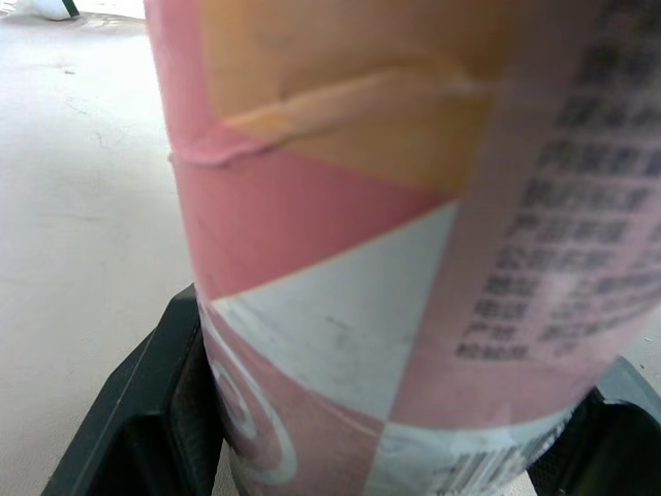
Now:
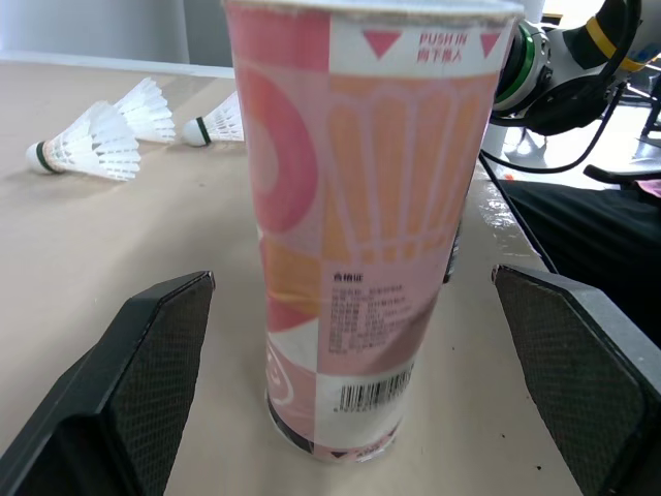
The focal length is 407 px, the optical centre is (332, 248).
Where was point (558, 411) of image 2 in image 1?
on the gripper
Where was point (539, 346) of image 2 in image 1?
on the gripper
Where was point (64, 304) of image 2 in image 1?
out of view
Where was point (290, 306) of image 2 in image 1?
moved
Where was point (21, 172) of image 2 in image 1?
out of view
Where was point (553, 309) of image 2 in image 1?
on the gripper
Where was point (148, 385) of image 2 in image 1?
on the gripper
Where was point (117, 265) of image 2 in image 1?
out of view
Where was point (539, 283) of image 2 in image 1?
on the gripper
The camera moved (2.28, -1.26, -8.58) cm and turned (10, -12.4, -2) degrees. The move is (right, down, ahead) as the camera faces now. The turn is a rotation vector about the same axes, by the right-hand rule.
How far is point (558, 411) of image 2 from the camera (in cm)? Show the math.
Same point in image 1: it moves with the camera, so can't triangulate
Depth by eye ≈ 7.5 cm
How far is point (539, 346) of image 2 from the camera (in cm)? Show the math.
Same point in image 1: it moves with the camera, so can't triangulate
Depth by eye ≈ 8.2 cm
